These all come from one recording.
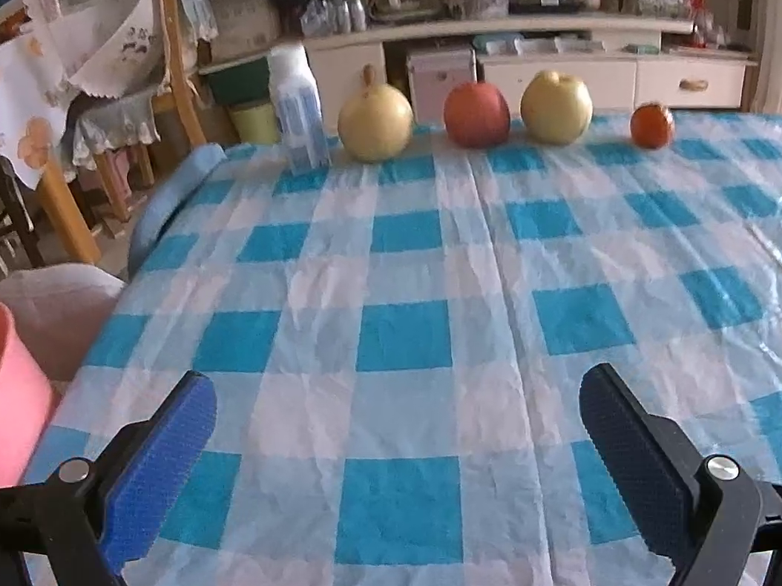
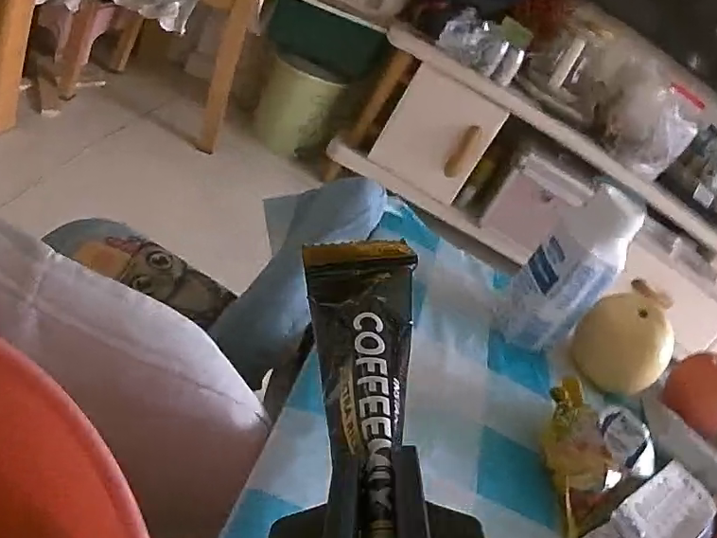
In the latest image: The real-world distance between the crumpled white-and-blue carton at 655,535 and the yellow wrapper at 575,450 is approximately 7cm.
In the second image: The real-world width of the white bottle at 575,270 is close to 6cm.
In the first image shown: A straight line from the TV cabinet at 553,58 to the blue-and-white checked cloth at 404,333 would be 134cm long.
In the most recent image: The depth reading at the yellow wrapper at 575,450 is 32cm.
